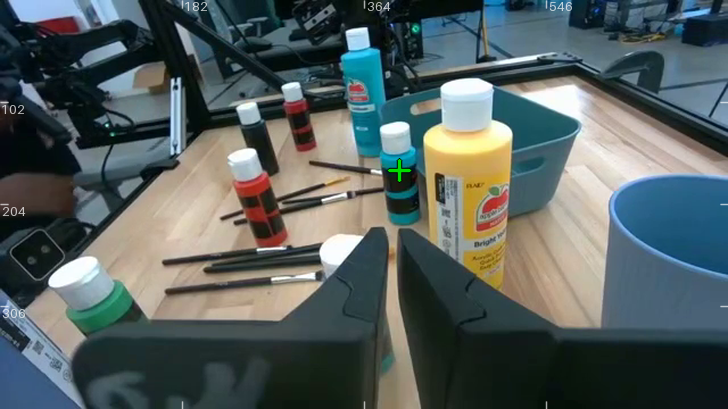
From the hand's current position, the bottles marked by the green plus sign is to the right.
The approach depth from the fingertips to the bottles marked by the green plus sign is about 0.24 meters.
